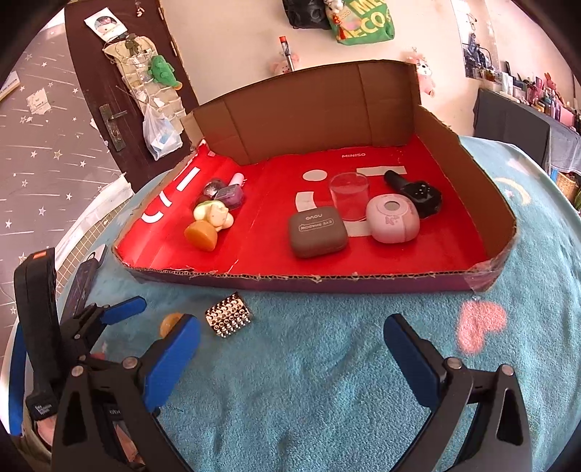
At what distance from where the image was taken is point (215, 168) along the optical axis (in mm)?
344

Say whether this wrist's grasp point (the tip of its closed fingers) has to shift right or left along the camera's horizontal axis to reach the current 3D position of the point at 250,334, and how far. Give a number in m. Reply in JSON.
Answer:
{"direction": "left", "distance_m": 0.032}

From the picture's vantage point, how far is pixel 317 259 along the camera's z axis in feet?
0.607

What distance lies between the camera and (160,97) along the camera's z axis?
842 mm

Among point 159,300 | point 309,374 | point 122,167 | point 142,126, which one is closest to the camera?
point 309,374

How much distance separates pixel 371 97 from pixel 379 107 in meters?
0.018

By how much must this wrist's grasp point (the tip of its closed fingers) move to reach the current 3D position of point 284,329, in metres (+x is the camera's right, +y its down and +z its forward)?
(-0.006, 0.019, 0.025)

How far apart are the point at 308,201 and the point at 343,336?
0.500ft

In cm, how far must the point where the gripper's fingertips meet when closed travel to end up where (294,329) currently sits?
2.9

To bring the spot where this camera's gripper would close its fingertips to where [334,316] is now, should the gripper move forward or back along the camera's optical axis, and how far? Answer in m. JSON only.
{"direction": "forward", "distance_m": 0.021}

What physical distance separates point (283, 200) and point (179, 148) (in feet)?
3.872

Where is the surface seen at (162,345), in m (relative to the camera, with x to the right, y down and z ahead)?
(-0.055, 0.040, 0.077)

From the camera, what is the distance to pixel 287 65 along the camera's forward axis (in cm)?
89.1

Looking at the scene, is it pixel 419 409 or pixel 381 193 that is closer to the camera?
pixel 419 409

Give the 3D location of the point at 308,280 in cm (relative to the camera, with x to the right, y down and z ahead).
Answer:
(1.0, 1.6, 12.8)

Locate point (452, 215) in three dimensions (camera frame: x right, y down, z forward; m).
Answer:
(0.143, -0.032, 0.157)

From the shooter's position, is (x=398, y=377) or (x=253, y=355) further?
(x=253, y=355)

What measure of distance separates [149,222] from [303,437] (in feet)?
0.950

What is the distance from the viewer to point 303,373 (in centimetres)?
12.9

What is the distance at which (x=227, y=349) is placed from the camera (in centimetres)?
15.2

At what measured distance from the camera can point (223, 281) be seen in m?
0.162

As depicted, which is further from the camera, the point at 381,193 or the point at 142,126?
the point at 142,126

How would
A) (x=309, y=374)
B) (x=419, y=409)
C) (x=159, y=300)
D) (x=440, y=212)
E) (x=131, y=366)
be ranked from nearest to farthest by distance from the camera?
(x=131, y=366) < (x=419, y=409) < (x=309, y=374) < (x=440, y=212) < (x=159, y=300)

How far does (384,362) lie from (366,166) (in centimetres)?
24.2

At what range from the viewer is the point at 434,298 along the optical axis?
0.135m

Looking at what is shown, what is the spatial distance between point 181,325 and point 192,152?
32.8 cm

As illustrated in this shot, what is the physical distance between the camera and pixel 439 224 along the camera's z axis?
0.551 ft
